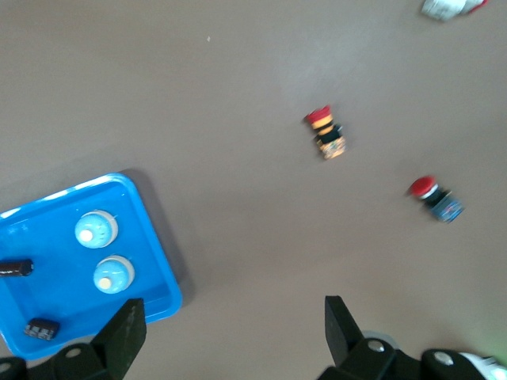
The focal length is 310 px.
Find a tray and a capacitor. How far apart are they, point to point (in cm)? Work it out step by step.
Tray: at (154, 246), depth ≈ 50.2 cm
Capacitor: at (42, 326), depth ≈ 53.1 cm
Gap across the image ≈ 25.4 cm
Depth gap = 53.1 - 50.2 = 2.9 cm
Distance = √(gap across the image² + depth gap²) = √(25.4² + 2.9²) = 25.6 cm
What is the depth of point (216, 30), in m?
0.472
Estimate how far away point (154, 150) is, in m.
0.506
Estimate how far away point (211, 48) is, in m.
0.477
